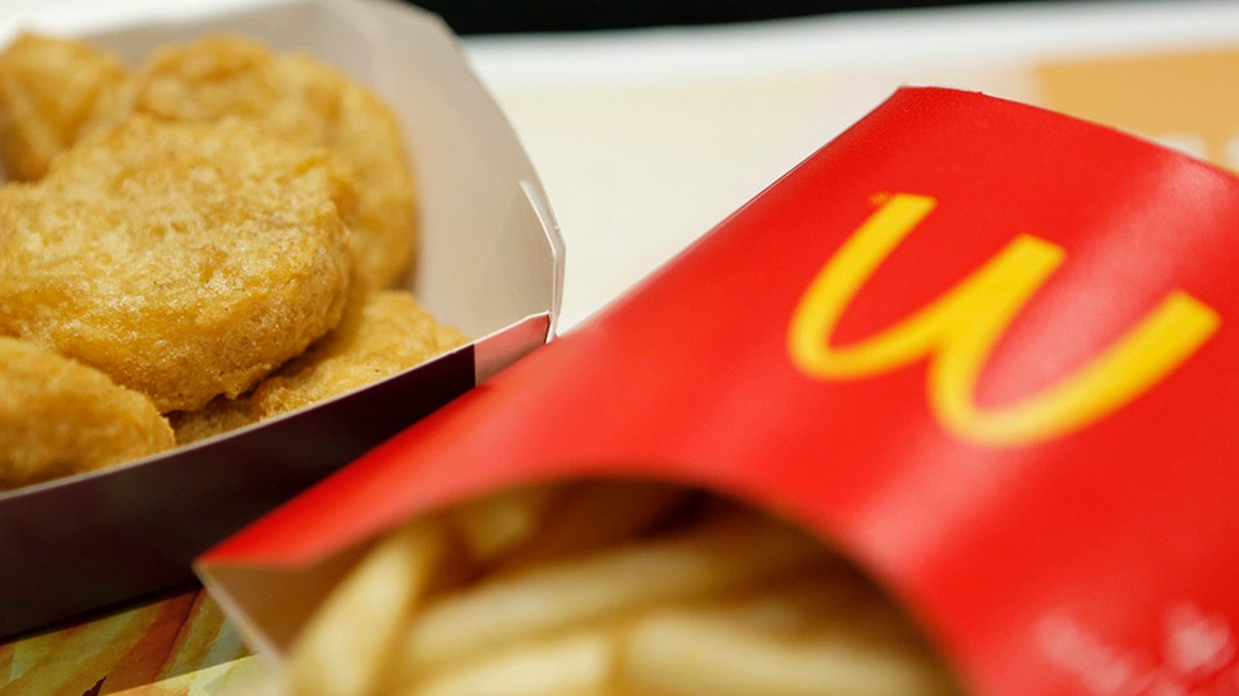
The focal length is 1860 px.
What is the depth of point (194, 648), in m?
0.262
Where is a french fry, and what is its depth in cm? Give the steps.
Pixel: (600, 588)
Opposite edges: (404, 643), (800, 533)
Size in pixels = √((800 - 404)² + (643 - 533)²) = 411 px
Actual size ≈ 4.5 cm
Distance = focal length × actual size / size in pixels = 1860 × 4.5 / 411 = 20.4 cm
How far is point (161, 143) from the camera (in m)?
0.287
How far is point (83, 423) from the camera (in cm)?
23.4
